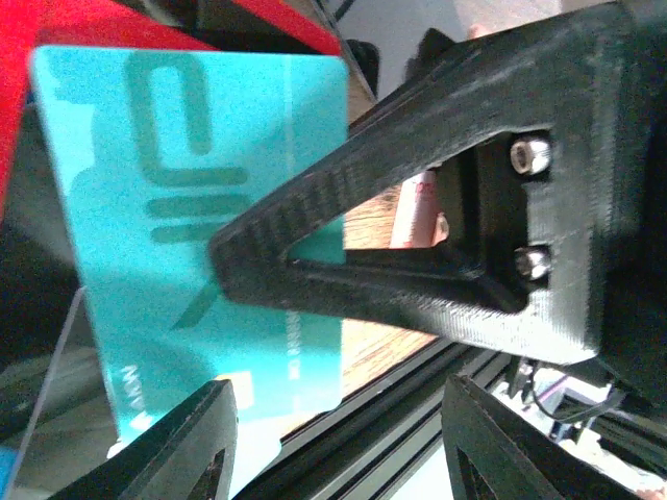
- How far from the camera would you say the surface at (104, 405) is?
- roughly 9.5 centimetres
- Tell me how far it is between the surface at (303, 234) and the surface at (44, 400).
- roughly 6.5 centimetres
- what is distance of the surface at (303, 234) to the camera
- roughly 8.1 centimetres
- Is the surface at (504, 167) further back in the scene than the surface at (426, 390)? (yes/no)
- no
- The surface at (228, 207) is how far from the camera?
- roughly 8.7 centimetres
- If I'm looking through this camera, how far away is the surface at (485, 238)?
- roughly 9.5 centimetres
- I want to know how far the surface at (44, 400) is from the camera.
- roughly 8.5 centimetres
